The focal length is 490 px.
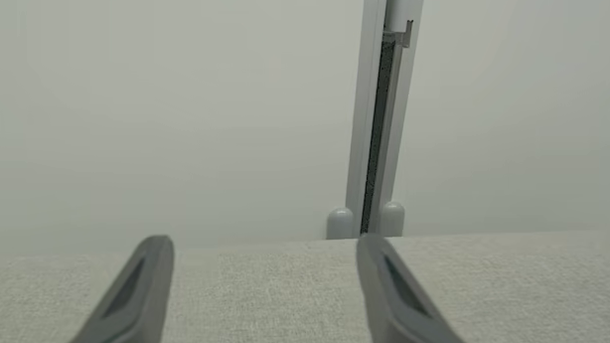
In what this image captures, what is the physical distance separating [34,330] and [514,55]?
2.255ft

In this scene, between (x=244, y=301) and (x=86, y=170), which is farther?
(x=86, y=170)

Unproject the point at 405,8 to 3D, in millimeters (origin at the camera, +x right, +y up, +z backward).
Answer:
(133, 211, -675)

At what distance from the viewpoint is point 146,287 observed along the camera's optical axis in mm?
84

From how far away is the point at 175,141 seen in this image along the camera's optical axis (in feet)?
2.15

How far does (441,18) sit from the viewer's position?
0.68 metres

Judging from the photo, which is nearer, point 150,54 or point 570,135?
point 150,54

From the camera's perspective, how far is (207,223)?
70.1 centimetres

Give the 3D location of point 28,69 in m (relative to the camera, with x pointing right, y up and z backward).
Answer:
(-0.337, 0.125, -0.594)

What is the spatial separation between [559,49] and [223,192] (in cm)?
51.9

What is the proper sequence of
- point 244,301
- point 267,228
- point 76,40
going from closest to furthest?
point 244,301 → point 76,40 → point 267,228

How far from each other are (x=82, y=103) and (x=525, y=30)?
601mm

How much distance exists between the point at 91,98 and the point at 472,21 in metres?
0.51

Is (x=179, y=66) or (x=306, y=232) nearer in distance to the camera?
(x=179, y=66)

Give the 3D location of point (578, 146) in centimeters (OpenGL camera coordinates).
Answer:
(43.0, 3.7, -77.9)

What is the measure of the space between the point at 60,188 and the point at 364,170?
0.43m

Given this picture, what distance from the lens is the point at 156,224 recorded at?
68.1 cm

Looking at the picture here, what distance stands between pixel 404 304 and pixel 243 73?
0.59 metres

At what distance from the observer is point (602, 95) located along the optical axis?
75.7 centimetres

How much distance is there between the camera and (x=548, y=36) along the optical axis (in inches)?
28.10

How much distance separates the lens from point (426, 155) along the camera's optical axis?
2.447 feet

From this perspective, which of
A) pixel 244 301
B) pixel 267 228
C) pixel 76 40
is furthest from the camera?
pixel 267 228

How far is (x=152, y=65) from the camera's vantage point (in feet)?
2.04
